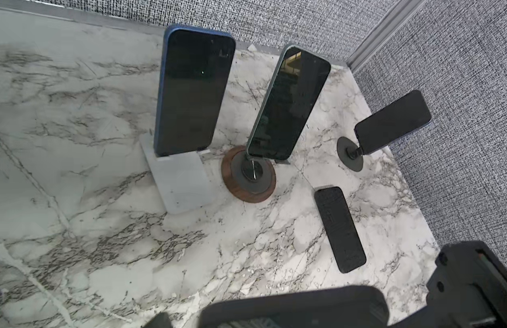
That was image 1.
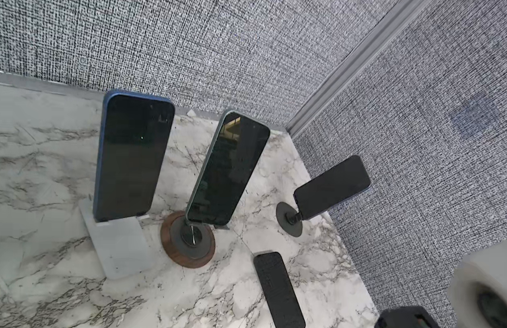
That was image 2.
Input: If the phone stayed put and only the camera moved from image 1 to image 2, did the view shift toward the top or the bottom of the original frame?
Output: The top.
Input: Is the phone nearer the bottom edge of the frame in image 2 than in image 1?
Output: Yes.
